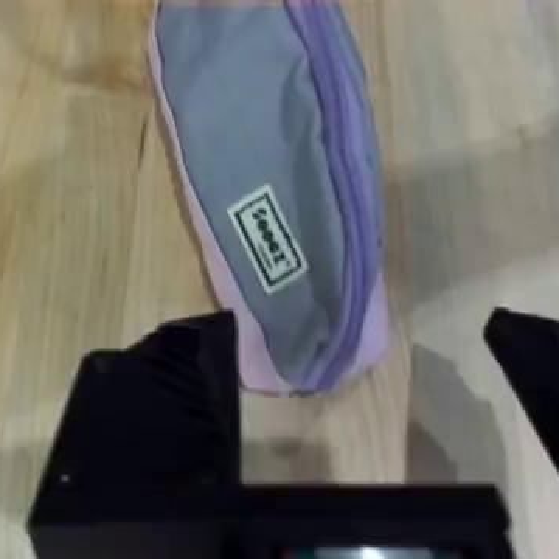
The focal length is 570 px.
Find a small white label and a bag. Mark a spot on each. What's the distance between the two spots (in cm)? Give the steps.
Small white label: at (272, 247), depth ≈ 21.7 cm
Bag: at (255, 59), depth ≈ 21.1 cm
Gap in the image plane ≈ 7.0 cm
Depth gap = 21.7 - 21.1 = 0.6 cm
Straight-line distance = √(gap in the image plane² + depth gap²) = √(7.0² + 0.6²) = 7.0 cm
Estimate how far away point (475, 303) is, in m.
0.278
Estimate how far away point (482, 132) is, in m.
0.315
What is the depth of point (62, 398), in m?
0.243
